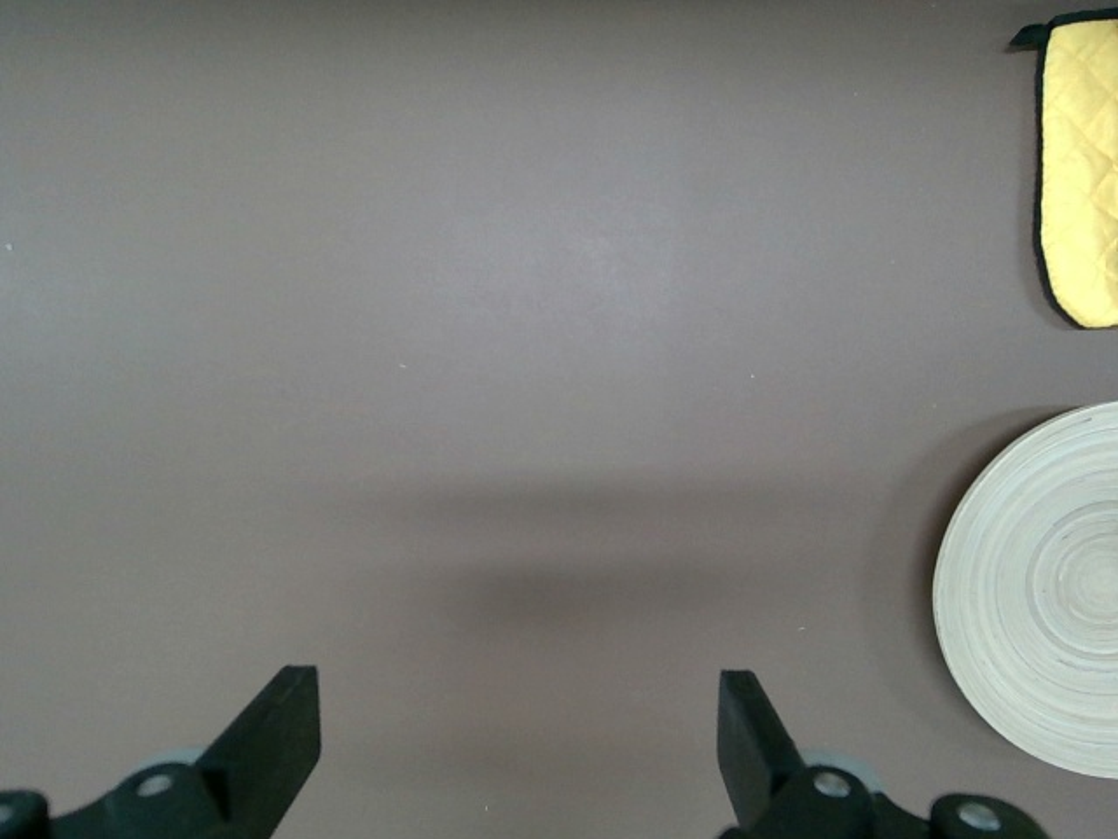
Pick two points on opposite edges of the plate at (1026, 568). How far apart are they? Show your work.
Physical size: about 25.4 cm
Edges: (1025, 436), (1025, 748)
Size in pixels = 748 - 436 = 312 px
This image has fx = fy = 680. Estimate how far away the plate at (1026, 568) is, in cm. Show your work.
Distance from the camera = focal length * physical size / size in pixels = 680 * 25.4 / 312 = 55.4 cm
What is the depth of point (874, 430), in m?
0.537
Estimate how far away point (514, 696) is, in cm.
57.1
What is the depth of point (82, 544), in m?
0.575
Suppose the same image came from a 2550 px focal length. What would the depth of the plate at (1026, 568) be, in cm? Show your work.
Distance from the camera = focal length * physical size / size in pixels = 2550 * 25.4 / 312 = 207.6 cm
